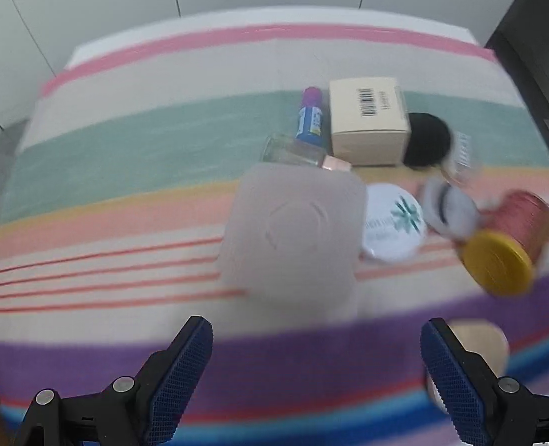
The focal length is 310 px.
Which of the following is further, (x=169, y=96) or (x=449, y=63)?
(x=449, y=63)

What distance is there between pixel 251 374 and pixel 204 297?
0.187ft

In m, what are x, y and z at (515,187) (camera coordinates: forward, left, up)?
(0.219, -0.220, 0.037)

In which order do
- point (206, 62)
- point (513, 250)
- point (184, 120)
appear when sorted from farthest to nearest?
point (206, 62)
point (184, 120)
point (513, 250)

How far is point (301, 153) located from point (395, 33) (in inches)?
8.98

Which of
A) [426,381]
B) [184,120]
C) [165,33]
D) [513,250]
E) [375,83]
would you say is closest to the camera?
[513,250]

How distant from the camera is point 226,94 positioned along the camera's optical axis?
25.0 centimetres

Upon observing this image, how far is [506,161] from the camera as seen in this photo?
230 mm

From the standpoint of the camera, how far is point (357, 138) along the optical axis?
0.191 meters

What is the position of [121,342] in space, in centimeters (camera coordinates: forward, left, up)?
(18.0, 10.7, -7.8)

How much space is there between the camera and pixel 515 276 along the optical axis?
0.153m

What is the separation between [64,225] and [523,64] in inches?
67.83

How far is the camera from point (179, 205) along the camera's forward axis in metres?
0.214

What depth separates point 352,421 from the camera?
16.1 cm

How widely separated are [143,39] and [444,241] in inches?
14.62

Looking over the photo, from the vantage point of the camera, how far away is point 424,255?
199mm

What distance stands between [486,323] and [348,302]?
10.1 centimetres

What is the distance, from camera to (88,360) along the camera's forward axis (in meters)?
0.175

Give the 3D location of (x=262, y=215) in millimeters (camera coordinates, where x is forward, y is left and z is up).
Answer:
(186, 7, 5)

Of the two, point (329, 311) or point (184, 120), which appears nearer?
point (329, 311)

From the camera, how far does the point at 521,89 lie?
0.892m

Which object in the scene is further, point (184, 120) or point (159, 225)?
point (184, 120)

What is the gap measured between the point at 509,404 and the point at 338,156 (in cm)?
18.9
